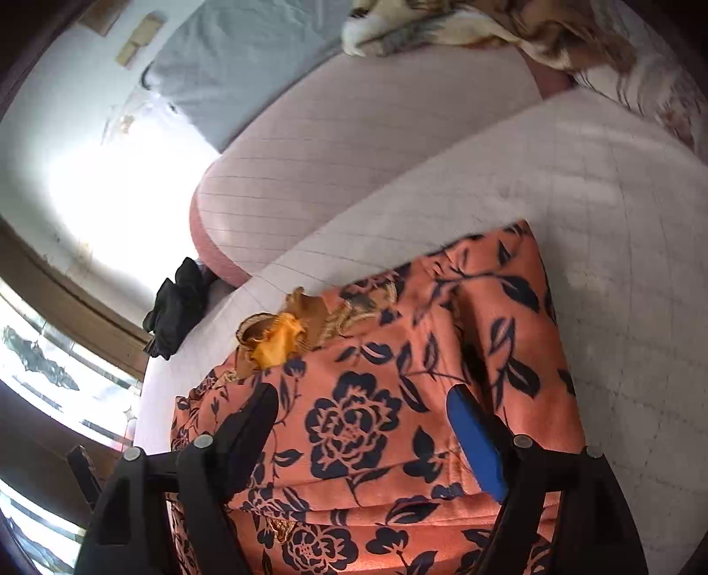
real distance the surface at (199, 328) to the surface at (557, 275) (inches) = 23.3
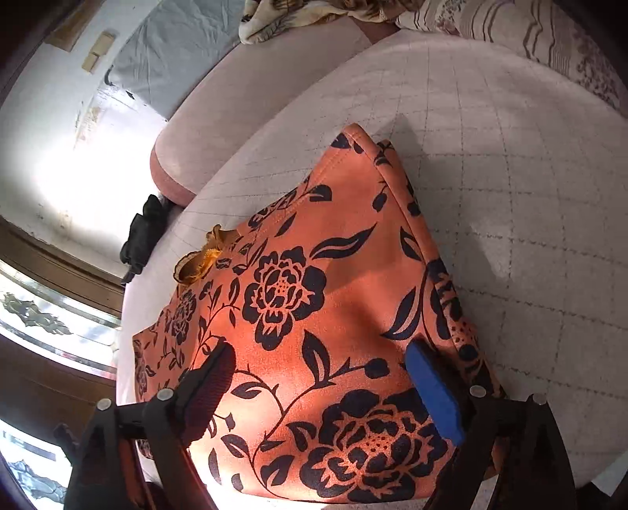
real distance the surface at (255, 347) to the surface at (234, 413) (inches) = 1.9
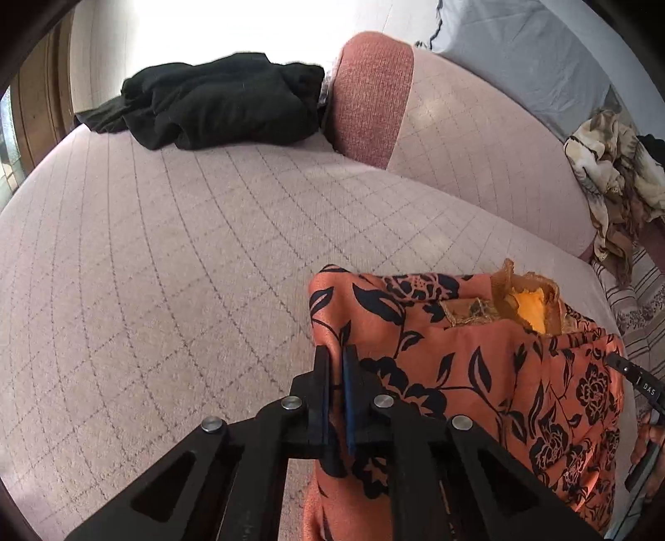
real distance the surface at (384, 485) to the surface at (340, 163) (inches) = 12.7
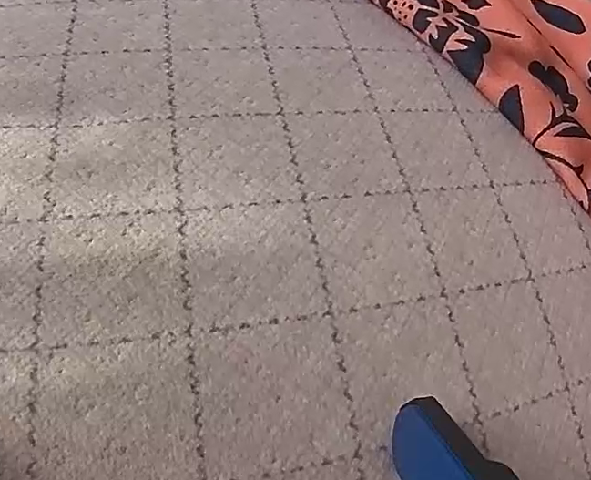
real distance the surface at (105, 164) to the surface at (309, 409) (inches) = 2.9
